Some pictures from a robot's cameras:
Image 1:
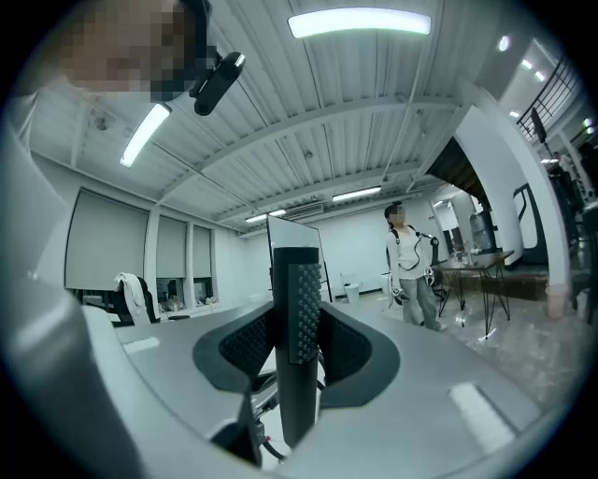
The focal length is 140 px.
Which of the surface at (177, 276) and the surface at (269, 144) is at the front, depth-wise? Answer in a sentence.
For the surface at (177, 276) versus the surface at (269, 144), closer to the camera is the surface at (269, 144).
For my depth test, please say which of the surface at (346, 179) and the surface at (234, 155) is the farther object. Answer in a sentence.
Of the two, the surface at (346, 179) and the surface at (234, 155), the farther is the surface at (346, 179).
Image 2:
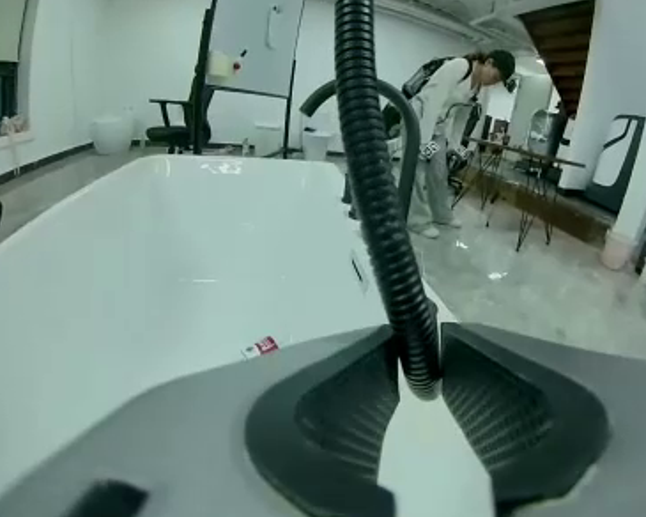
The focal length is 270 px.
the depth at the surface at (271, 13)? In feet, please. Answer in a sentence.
The camera sees the surface at (271, 13) at a depth of 4.1 ft.
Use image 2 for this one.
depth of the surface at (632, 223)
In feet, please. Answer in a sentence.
The camera is separated from the surface at (632, 223) by 4.0 ft.
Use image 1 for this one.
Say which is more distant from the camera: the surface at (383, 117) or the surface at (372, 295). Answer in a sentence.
Of the surface at (383, 117) and the surface at (372, 295), the one sitting further away is the surface at (372, 295).
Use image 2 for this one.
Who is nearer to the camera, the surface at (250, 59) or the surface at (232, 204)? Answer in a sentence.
In the depth comparison of the surface at (250, 59) and the surface at (232, 204), the closer one is the surface at (232, 204).
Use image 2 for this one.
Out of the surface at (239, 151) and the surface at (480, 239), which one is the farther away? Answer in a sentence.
Of the surface at (239, 151) and the surface at (480, 239), the one with the larger depth is the surface at (239, 151).
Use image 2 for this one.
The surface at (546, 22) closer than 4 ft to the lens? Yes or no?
No.
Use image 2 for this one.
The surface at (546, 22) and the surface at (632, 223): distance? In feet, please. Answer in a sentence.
Taking depth into account, the surface at (546, 22) and the surface at (632, 223) are 10.1 ft apart.
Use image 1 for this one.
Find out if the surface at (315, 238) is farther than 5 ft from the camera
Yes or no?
Yes.
